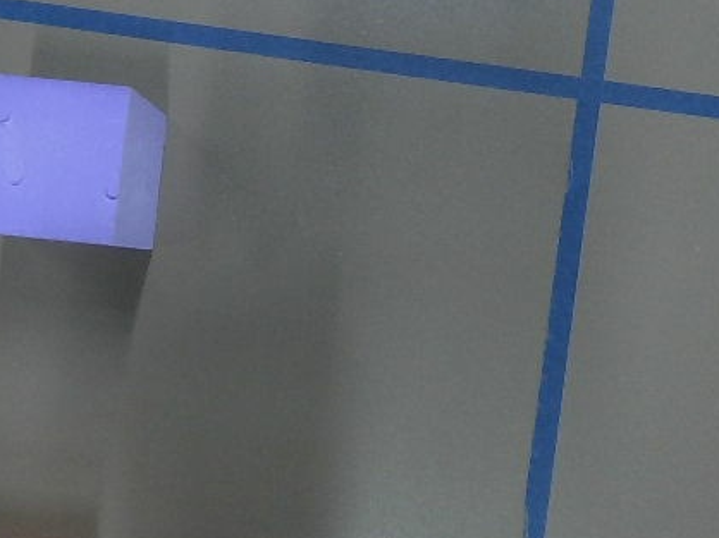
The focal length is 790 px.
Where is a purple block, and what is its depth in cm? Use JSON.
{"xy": [61, 153], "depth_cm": 29.7}
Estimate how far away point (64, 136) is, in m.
0.298
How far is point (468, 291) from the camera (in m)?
0.345
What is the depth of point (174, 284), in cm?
35.1
